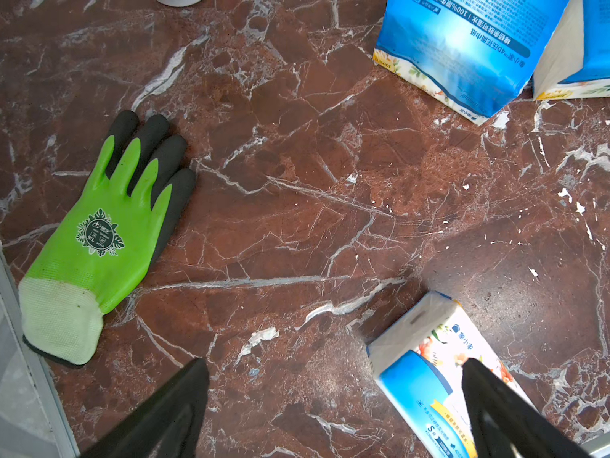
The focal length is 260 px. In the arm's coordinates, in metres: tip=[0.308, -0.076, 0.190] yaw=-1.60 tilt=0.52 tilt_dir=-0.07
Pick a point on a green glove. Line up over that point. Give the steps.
Green glove: at (103, 234)
Where the gripper would land: (333, 288)
Gap right in the picture ~ -0.228 m
Gap up in the picture ~ 0.053 m
Picture right, in the arm's axes = (cos(yaw), sin(yaw)) = (cos(-1.60), sin(-1.60)) = (-0.029, -1.000)
Picture up, in the arm's axes = (-sin(yaw), cos(yaw)) = (1.000, -0.029)
Move = gap right * picture right + gap up * picture up = -0.228 * (-0.029, -1.000) + 0.053 * (1.000, -0.029) = (0.060, 0.226) m
New position = tip + move = (0.308, -0.076) + (0.060, 0.226) = (0.368, 0.150) m
Length of the move = sqrt(0.060**2 + 0.226**2) = 0.234 m
Lined up to begin with (within 0.02 m)? 0.234 >= 0.02, so no
